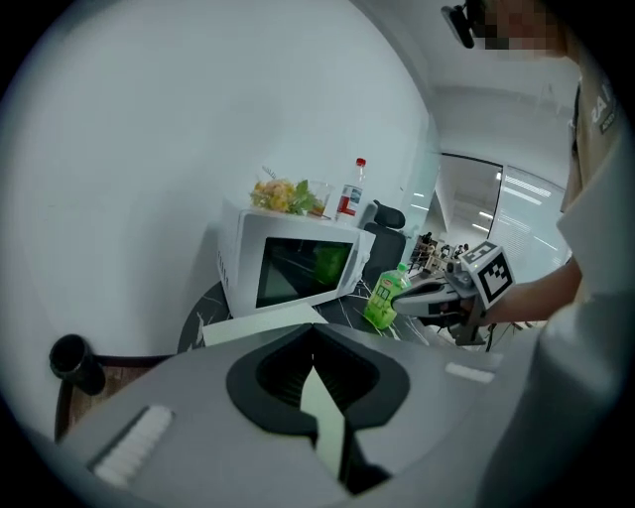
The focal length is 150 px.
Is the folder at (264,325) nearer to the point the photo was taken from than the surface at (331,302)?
yes

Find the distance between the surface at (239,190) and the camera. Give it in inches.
Its depth is about 19.3 in.

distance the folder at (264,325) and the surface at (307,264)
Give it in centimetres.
It's about 16.3 cm.

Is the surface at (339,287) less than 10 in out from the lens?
no

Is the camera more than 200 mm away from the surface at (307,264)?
yes

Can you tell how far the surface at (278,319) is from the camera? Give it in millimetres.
About 282 mm.

